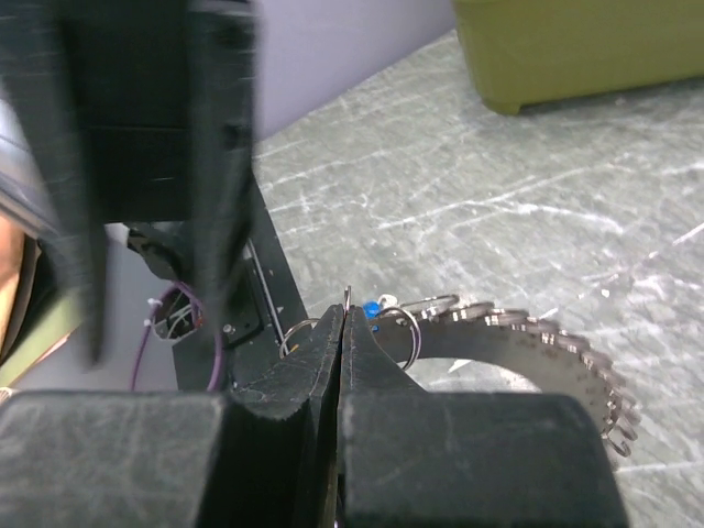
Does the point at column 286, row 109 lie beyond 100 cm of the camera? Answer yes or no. No
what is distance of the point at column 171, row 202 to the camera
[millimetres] 197
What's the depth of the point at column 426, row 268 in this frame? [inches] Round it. 18
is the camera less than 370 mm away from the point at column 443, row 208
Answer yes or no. No
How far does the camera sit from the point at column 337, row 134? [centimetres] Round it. 65
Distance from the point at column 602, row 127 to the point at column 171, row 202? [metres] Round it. 0.48
